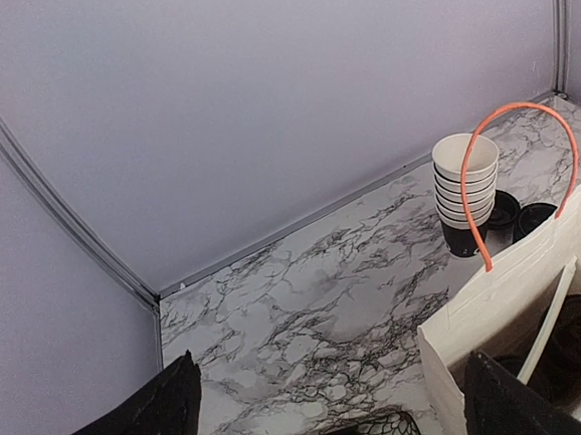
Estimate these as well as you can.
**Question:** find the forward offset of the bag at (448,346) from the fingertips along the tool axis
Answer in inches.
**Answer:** 4.2 inches.

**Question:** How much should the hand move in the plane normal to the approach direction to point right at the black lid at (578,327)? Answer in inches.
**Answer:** 9.7 inches to the right; 5.3 inches down.

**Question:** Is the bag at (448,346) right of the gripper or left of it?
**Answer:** Right.

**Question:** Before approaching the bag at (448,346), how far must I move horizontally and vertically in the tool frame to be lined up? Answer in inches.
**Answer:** 3.7 inches to the right; 4.5 inches down.

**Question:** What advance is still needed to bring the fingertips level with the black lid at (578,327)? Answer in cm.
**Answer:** 12.1 centimetres.

